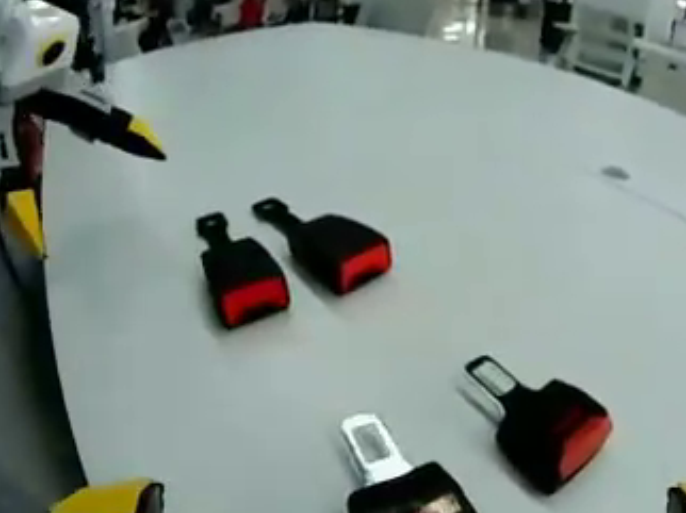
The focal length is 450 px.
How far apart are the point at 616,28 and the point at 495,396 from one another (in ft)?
11.065

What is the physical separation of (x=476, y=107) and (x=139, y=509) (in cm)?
74.8

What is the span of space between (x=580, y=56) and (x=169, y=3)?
4804 mm

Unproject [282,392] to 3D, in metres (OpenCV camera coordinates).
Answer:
(-0.037, 0.080, 0.257)

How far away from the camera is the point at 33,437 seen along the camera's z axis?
22.9 centimetres

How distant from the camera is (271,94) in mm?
791

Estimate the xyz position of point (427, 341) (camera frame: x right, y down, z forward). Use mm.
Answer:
(54, 55, 286)

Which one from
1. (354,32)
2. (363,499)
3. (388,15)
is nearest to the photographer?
(363,499)

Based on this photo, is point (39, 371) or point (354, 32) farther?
point (354, 32)

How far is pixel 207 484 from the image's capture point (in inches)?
8.18

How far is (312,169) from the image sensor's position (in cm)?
50.5

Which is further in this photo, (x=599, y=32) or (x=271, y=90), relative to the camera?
(x=599, y=32)

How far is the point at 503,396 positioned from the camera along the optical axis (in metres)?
0.234

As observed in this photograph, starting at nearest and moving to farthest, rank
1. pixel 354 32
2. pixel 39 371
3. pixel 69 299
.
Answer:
pixel 39 371
pixel 69 299
pixel 354 32

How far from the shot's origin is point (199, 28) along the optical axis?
487.4 centimetres

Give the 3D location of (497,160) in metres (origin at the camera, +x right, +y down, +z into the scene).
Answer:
(0.186, -0.119, 0.522)

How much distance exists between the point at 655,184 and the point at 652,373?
359 mm

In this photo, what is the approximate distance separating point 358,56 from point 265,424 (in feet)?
3.403

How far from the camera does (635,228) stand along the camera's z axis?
39.5cm

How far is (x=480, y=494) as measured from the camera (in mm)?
197

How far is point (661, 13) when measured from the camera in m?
3.346

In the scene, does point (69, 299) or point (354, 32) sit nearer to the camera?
point (69, 299)

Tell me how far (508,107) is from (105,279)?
670 millimetres
